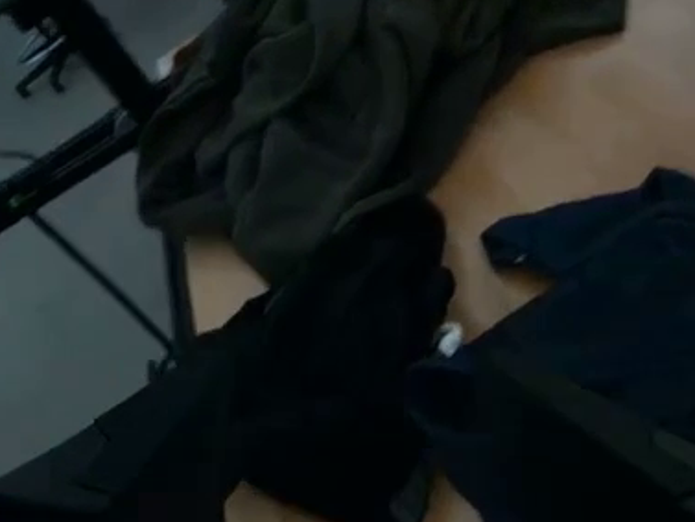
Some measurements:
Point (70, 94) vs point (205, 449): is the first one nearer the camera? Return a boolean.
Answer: False
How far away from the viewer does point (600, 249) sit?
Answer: Point (600, 249) is at a depth of 29.2 centimeters.
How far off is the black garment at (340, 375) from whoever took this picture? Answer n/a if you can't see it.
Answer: The black garment at (340, 375) has a depth from the camera of 31.4 centimeters.
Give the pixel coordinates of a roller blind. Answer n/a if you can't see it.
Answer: n/a
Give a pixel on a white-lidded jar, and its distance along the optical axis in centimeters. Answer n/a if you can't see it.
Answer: n/a
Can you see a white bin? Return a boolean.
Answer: False
